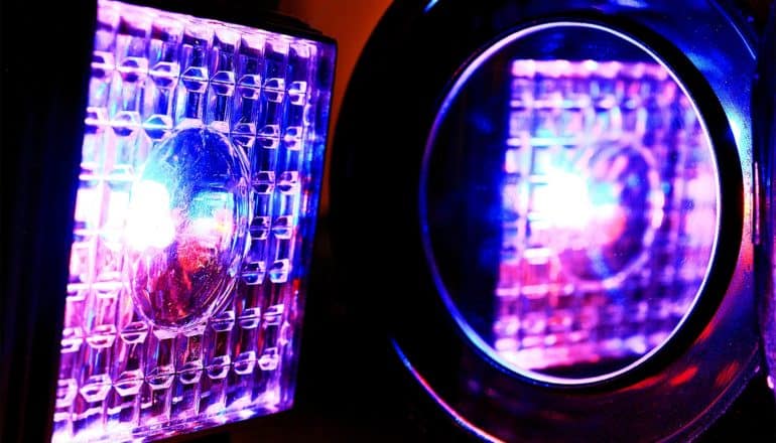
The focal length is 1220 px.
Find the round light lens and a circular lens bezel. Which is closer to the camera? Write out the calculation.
Round light lens: at (568, 203), depth ≈ 26.3 cm
Circular lens bezel: at (424, 192), depth ≈ 23.4 cm
Compare the depths: 23.4 < 26.3
Closer: circular lens bezel
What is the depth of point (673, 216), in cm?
26.3
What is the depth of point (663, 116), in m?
0.260
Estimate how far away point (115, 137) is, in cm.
17.0
